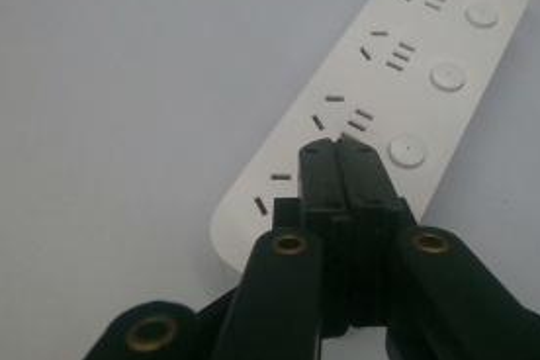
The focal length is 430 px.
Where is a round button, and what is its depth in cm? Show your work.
Pixel: (405, 149)
Edges: (388, 150), (425, 150)
Apparent size = 425 - 388 = 37 px
Actual size: about 1.4 cm
Depth = focal length * actual size / apparent size = 430 * 1.4 / 37 = 16.3 cm
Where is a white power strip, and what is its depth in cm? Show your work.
Pixel: (392, 92)
Edges: (317, 72), (445, 165)
Apparent size = sqrt((445 - 317)^2 + (165 - 72)^2) = 158 px
Actual size: about 6.6 cm
Depth = focal length * actual size / apparent size = 430 * 6.6 / 158 = 18.0 cm
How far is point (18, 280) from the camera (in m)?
0.175
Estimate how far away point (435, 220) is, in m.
0.186
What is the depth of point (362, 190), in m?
0.084
